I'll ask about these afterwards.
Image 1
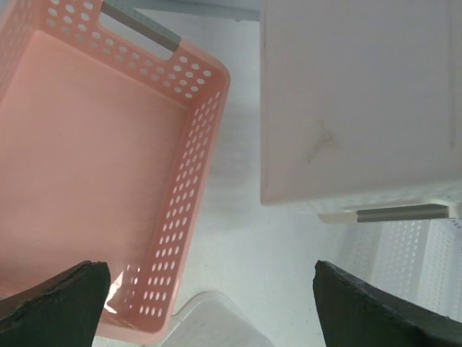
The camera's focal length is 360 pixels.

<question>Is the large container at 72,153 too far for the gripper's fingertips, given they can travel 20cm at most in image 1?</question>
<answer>yes</answer>
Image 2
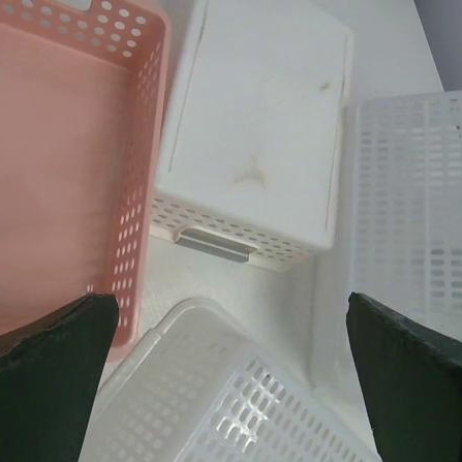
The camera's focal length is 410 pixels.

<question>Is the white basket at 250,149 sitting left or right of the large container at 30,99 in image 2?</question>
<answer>right</answer>
